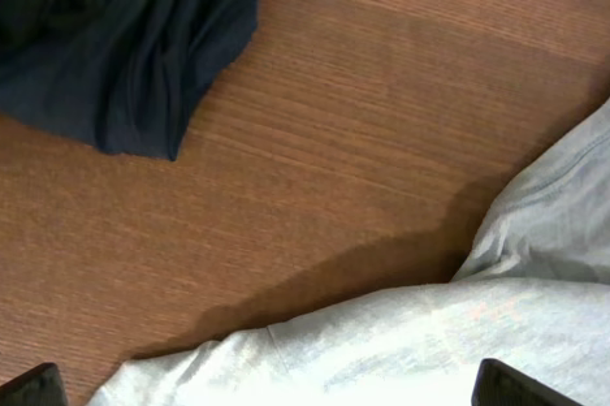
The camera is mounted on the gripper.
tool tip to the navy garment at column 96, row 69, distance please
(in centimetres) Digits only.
16.9
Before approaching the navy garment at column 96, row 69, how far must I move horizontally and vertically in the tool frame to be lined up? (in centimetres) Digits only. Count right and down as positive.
[-8.1, -5.5]
